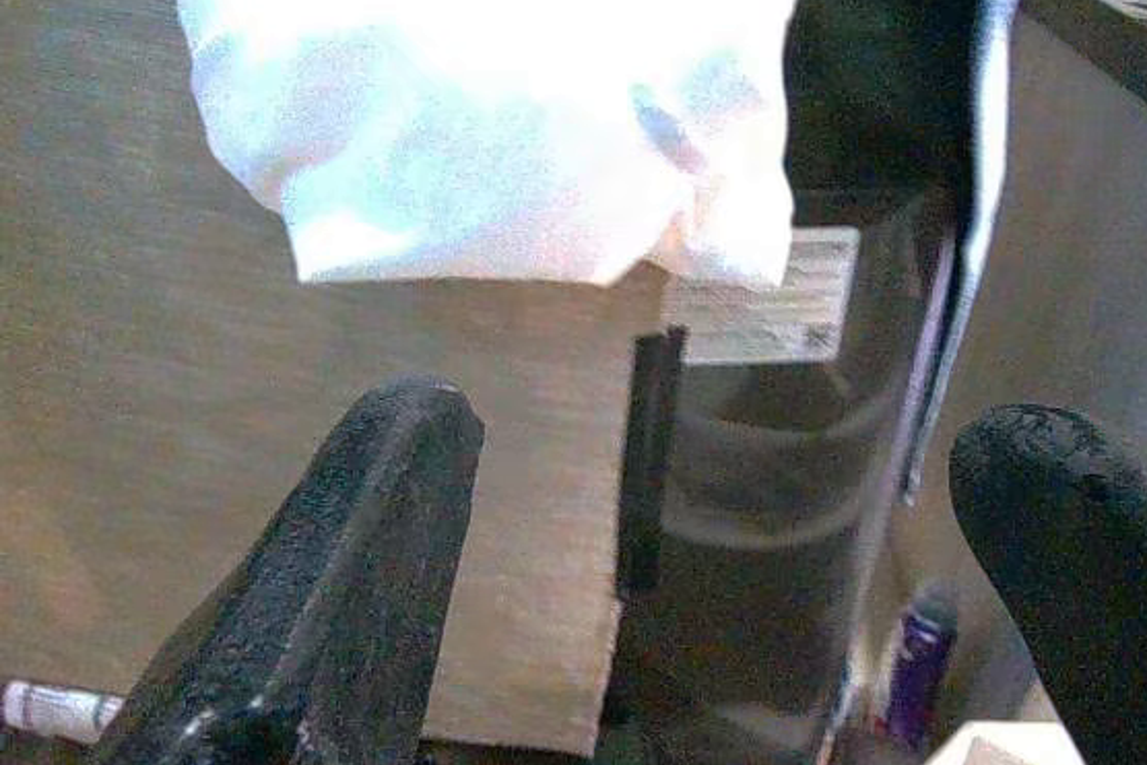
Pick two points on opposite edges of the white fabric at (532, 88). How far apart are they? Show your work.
Physical span: about 15.0 cm
Opposite edges: (194, 88), (780, 88)
Apparent span = 780 - 194 = 586 px
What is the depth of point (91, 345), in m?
0.29
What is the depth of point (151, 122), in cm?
25.2
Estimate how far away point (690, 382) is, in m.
0.30
